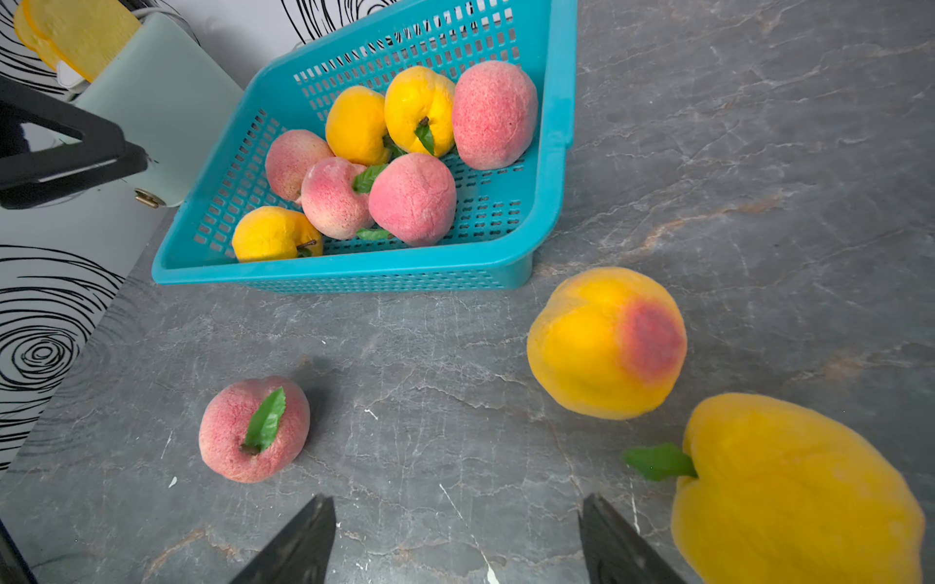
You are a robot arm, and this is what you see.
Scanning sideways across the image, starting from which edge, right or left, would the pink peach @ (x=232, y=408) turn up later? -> right
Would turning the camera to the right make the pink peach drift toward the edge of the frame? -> yes
